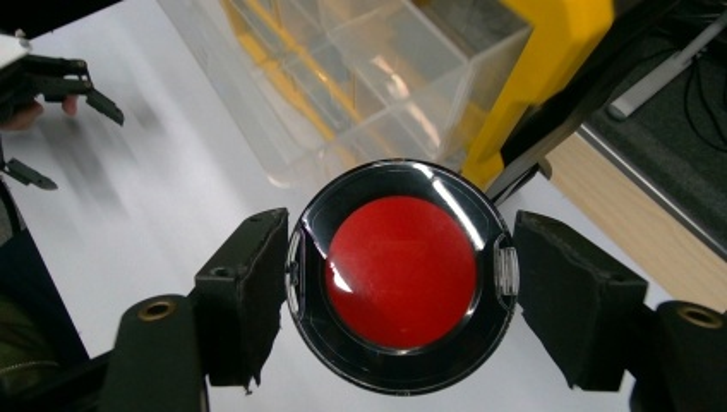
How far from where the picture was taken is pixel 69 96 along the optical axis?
0.404 meters

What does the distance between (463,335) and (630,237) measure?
466 mm

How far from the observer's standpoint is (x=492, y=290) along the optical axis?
3.27 inches

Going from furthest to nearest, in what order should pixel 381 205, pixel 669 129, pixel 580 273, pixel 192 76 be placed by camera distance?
1. pixel 669 129
2. pixel 192 76
3. pixel 381 205
4. pixel 580 273

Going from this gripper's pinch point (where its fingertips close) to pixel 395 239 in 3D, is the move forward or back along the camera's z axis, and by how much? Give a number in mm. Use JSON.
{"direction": "back", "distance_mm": 27}

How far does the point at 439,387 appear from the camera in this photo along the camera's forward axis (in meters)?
0.080

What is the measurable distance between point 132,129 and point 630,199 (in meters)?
0.623

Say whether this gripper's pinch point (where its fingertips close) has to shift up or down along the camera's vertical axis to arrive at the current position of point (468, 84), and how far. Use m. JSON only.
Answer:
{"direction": "up", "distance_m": 0.052}

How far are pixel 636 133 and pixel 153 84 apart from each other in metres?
1.572

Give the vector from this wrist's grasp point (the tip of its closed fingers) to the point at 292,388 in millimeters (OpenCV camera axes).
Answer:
(-75, 167, 239)

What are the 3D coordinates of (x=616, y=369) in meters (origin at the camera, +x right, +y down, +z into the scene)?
(0.045, 0.029, 0.066)

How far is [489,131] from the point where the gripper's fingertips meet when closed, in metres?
0.101

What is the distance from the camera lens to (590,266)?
66 mm

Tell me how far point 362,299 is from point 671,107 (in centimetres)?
181.9

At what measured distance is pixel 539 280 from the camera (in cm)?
8.1

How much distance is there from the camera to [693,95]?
4.704ft

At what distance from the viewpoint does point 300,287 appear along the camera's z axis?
3.34 inches

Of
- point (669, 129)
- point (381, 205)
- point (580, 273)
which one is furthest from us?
point (669, 129)

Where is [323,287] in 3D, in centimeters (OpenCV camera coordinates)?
(-0.9, 1.9, 8.4)

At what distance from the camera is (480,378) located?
353 mm

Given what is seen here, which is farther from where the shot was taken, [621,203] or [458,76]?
[621,203]

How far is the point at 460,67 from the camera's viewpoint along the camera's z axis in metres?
0.132

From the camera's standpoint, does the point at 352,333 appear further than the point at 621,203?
No

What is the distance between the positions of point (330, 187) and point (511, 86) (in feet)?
0.354

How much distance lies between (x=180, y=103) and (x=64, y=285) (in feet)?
0.803

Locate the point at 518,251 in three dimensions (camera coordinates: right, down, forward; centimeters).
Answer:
(3.8, 1.1, 9.0)

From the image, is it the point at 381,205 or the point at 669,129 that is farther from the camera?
the point at 669,129
